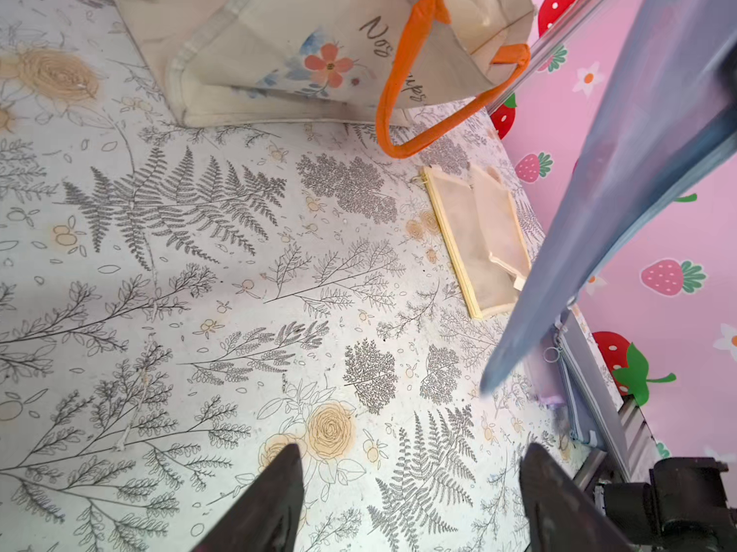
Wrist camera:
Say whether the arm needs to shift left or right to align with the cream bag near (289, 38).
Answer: It's left for the cream bag near (289, 38).
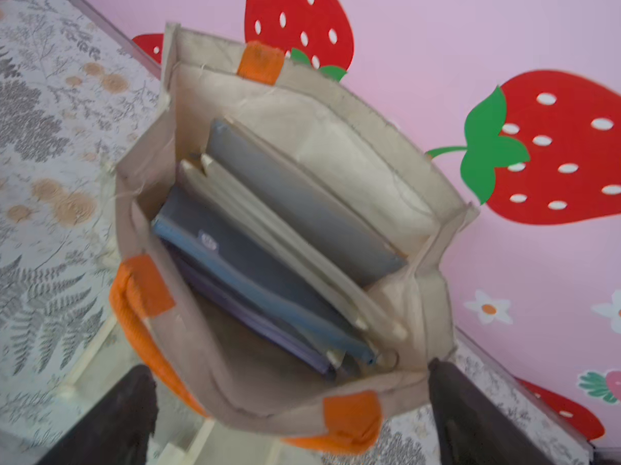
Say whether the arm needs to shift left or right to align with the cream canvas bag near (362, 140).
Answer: It's right for the cream canvas bag near (362, 140).
